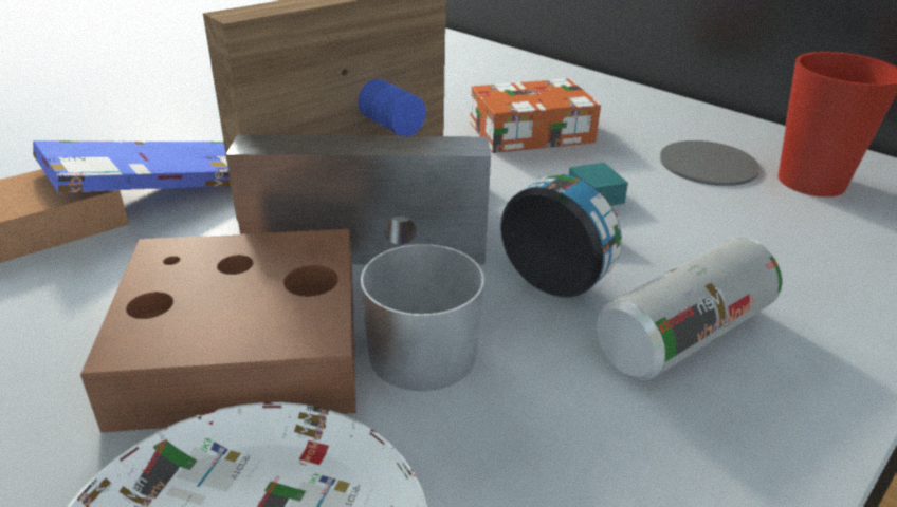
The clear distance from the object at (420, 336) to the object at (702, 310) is 8 centimeters.
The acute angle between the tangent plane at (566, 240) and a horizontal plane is 90 degrees.
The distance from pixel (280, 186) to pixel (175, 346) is 16 centimeters.
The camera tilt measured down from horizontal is 33 degrees.
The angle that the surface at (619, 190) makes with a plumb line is 0 degrees.
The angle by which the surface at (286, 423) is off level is 39 degrees.
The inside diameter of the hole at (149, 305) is 3 centimeters.
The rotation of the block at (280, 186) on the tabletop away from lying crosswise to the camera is 1 degree.
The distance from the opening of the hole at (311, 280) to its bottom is 2 centimeters.
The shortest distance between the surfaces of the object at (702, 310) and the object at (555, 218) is 3 centimeters.
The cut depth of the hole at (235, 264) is 1 centimeter.
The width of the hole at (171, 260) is 1 centimeter.
